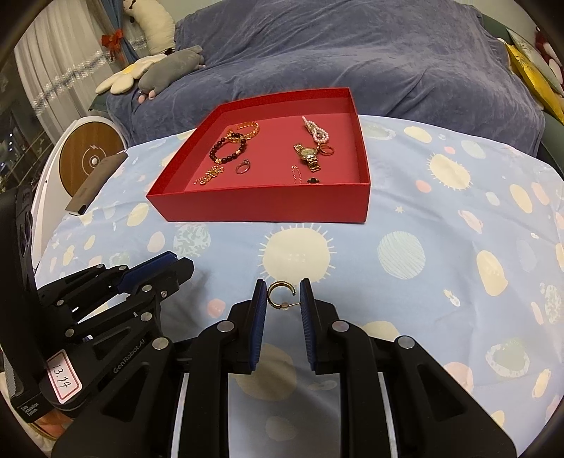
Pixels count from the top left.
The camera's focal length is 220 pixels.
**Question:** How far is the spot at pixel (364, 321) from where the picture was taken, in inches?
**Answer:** Roughly 5.7 in

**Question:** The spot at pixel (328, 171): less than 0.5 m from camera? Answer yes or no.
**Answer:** Yes

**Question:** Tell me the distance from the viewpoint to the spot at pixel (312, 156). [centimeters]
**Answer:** Roughly 24.7 cm

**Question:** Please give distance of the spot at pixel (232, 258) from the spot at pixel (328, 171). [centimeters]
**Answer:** Roughly 14.5 cm

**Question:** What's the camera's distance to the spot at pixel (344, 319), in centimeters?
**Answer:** Roughly 15.1 cm

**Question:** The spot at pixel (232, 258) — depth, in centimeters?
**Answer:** Roughly 20.3 cm

